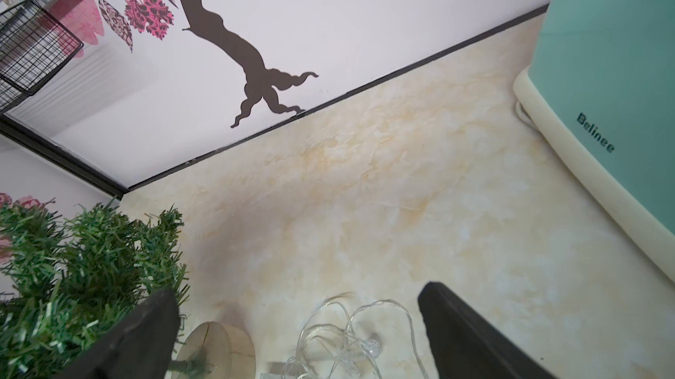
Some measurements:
> Lateral offset, tool tip to the mint-green toaster?
A: 275 mm right
B: 275 mm left
A
> Is the mint-green toaster higher or lower than the gripper's aim point in the wrist camera, and by what distance?
A: 33 mm down
B: 33 mm up
B
> Forward gap along the tool axis between gripper tips and the mint-green toaster?
A: 180 mm
B: 88 mm
C: 369 mm
A
